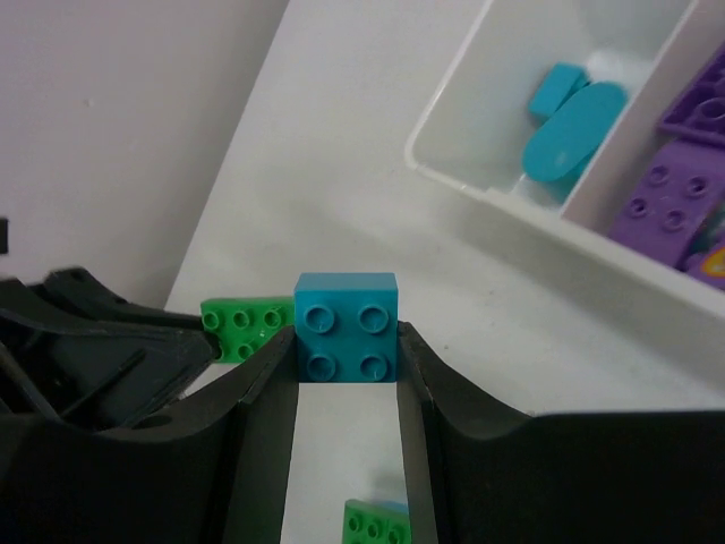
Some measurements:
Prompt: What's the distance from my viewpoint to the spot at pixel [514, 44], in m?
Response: 0.247 m

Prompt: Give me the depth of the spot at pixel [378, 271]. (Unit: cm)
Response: 36.8 cm

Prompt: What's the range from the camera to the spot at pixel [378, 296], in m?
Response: 0.131 m

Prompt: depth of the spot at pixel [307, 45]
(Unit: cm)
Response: 54.2 cm

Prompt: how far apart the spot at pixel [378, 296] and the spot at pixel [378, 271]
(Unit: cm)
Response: 23.7 cm

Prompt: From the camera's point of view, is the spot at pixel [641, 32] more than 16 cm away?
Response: yes

